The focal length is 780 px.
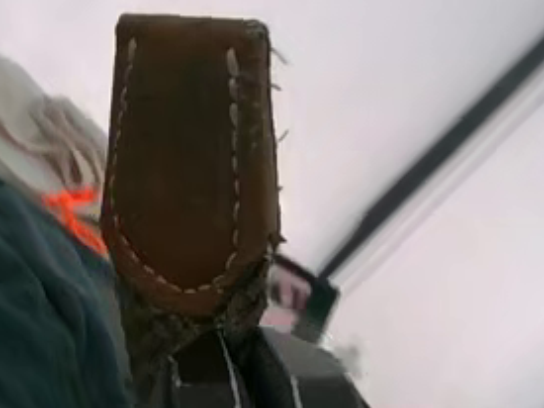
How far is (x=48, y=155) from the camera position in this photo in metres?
0.704

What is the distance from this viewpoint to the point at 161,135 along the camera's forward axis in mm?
105

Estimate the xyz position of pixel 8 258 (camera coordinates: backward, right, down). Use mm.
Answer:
(-408, -142, 29)

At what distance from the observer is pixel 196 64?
0.350ft

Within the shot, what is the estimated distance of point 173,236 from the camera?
0.102 meters

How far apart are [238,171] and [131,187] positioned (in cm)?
1.5

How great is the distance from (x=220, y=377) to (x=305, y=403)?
0.010 metres

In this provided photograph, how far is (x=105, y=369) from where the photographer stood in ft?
1.295

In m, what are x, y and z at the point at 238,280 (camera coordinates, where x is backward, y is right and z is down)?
(-0.098, -0.004, 0.010)

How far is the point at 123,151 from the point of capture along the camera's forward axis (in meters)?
0.106

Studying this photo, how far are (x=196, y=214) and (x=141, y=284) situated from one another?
0.012 metres

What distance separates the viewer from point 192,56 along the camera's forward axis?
10.7 centimetres

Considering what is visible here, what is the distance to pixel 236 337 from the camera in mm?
95

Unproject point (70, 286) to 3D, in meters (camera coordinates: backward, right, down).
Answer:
(-0.431, -0.114, 0.046)

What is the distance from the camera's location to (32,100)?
72.0 cm

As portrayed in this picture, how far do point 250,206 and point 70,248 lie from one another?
464 mm
